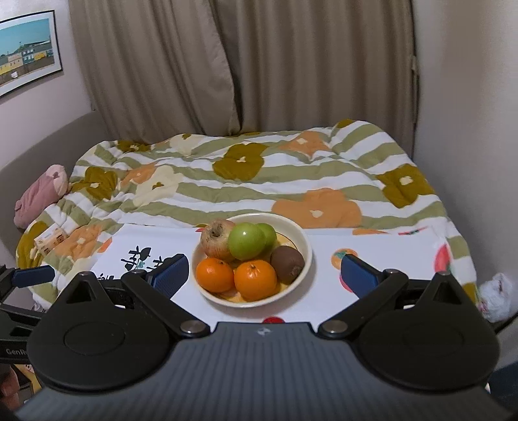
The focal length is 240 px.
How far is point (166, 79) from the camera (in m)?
1.254
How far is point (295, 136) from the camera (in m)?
1.272
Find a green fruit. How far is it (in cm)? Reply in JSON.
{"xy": [247, 242], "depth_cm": 33.6}
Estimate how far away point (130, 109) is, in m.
1.439
